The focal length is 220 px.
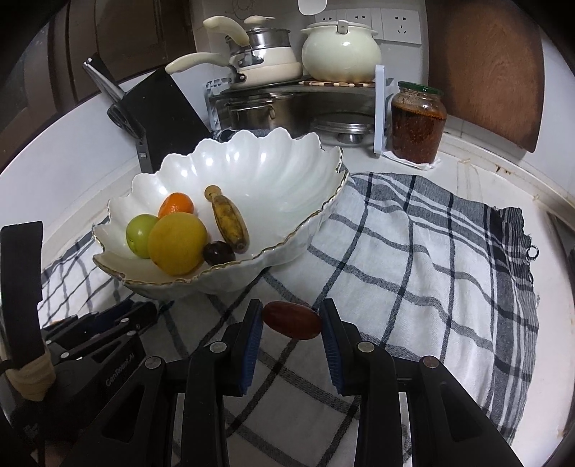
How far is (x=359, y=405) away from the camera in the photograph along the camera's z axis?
0.113 meters

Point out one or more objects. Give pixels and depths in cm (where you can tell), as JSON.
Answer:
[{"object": "checked cloth", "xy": [431, 259], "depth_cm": 18.5}, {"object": "cream lidded pot", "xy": [341, 50]}, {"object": "white scalloped bowl", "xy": [273, 180], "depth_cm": 29.6}, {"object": "reddish-brown oval fruit", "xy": [292, 320], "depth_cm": 11.0}]

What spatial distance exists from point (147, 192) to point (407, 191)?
358 mm

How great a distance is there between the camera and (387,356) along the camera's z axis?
66 millimetres

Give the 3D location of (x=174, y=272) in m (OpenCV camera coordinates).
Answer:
(-0.104, 0.023, 0.177)

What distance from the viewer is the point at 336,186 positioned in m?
0.187

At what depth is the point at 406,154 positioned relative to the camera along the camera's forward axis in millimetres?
330

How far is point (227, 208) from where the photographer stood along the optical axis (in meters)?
0.213

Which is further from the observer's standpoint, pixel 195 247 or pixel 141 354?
pixel 195 247

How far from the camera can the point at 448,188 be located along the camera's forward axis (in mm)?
279

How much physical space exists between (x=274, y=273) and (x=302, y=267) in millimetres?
27

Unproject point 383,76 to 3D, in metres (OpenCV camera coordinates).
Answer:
(0.137, -0.252, 0.234)

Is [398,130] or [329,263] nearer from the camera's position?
[329,263]

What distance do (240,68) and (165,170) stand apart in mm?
273

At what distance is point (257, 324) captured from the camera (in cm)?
10.0

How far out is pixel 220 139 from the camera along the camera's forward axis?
1.281 ft

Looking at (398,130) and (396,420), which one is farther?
(398,130)

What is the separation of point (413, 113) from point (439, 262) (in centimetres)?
25.1
